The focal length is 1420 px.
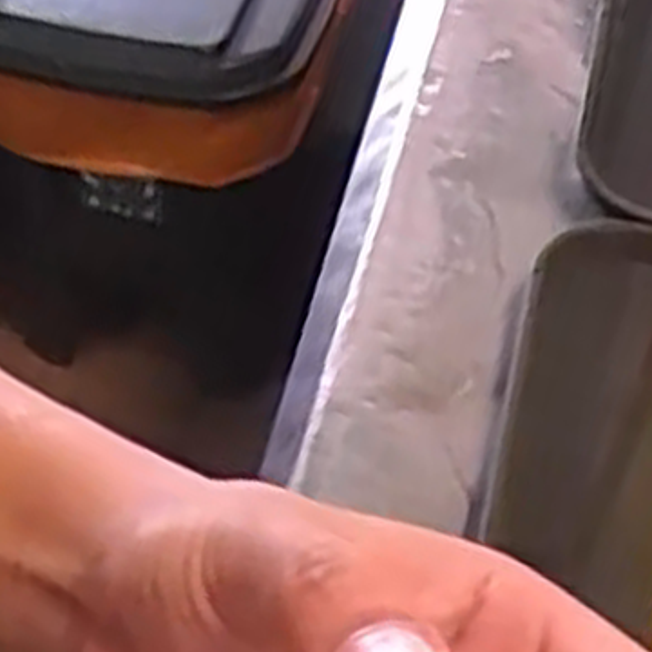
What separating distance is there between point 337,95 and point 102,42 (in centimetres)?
26.3

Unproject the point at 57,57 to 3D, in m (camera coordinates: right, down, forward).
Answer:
(-0.251, -0.251, 1.318)

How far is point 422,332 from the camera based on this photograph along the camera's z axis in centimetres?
80.4

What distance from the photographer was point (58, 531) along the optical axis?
0.318 metres

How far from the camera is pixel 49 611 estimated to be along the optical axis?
1.048 ft

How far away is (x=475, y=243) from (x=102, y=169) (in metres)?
0.606

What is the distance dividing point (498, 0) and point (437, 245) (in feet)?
0.805

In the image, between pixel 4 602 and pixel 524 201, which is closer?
pixel 4 602

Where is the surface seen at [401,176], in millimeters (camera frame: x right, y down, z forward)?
(47, -94, 903)

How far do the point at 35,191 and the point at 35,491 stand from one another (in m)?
1.183

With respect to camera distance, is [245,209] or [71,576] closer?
[71,576]

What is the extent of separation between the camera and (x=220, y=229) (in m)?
1.454

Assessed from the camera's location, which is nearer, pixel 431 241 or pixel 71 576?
pixel 71 576

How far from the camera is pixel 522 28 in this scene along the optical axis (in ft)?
3.273

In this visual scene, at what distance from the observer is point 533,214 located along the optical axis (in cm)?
88.1

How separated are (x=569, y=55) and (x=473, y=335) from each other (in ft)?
0.888

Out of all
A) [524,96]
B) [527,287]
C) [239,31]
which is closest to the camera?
[527,287]

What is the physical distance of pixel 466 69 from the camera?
3.191 ft

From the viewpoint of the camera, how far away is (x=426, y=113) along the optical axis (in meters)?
0.926

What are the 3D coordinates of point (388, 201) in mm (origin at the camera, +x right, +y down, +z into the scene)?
(38, -77, 891)

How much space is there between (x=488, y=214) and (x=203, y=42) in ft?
1.690

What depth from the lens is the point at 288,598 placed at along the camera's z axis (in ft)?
0.757

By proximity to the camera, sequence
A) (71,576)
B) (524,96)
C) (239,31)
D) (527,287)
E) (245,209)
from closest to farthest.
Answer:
(71,576) → (527,287) → (524,96) → (239,31) → (245,209)
